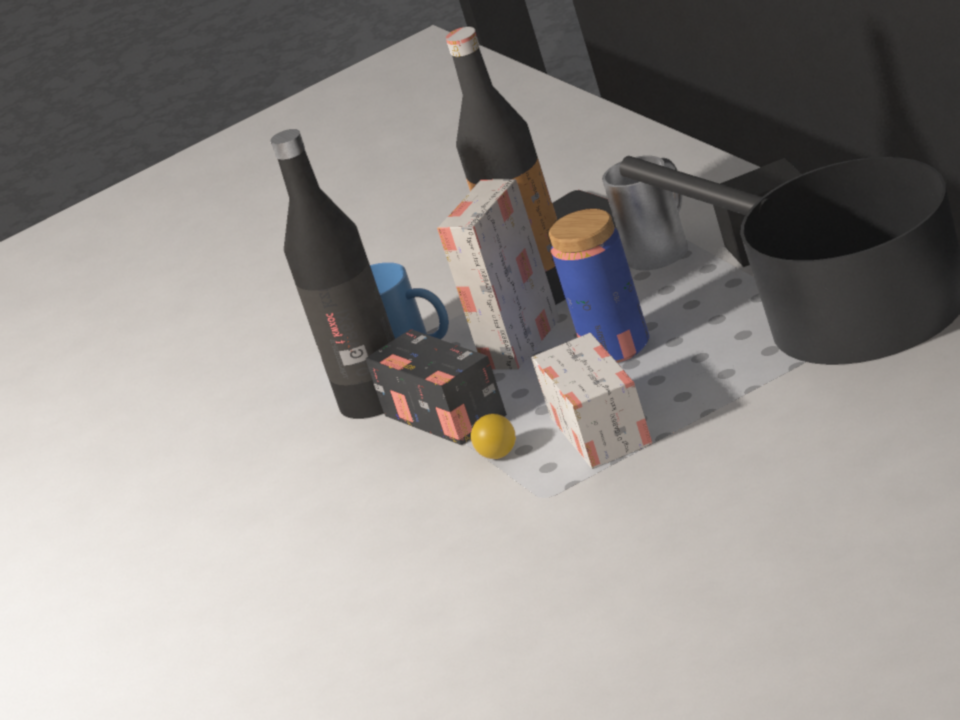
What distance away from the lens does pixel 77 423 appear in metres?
3.684

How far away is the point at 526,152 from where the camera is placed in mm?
3542

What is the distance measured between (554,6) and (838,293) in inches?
126.25

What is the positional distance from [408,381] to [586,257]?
0.692ft

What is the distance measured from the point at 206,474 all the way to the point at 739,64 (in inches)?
38.27

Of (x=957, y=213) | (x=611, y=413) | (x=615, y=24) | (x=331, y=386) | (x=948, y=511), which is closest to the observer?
(x=948, y=511)

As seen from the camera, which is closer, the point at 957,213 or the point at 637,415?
the point at 637,415

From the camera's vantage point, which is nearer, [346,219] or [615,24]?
[346,219]

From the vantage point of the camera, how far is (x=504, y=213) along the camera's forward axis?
3.485 metres

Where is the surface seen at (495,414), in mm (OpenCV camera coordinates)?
(15, 52, 3358)

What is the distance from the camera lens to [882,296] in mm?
3294

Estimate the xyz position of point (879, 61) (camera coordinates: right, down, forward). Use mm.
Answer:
(435, -325, 3842)

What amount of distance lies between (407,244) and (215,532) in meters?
0.553

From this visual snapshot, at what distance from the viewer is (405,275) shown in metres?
3.554

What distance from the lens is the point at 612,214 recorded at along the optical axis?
361.7cm

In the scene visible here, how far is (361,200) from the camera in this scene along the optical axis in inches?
156.15

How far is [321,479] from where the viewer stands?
3430 millimetres

